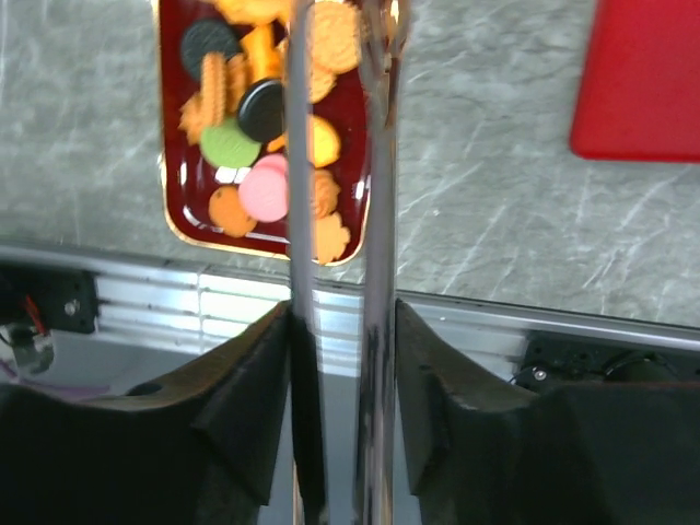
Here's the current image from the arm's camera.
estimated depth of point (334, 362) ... 416 millimetres
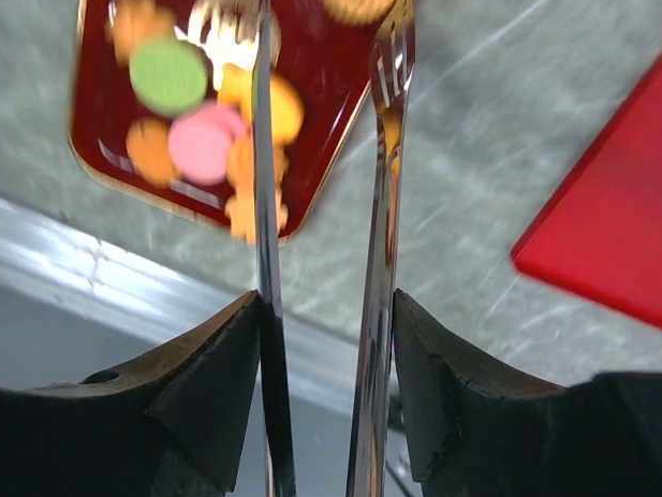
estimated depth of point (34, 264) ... 365 millimetres
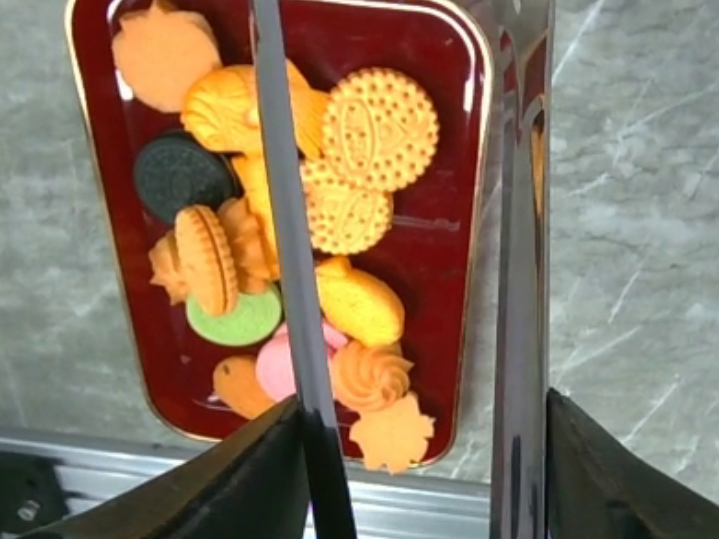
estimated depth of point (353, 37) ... 292 millimetres
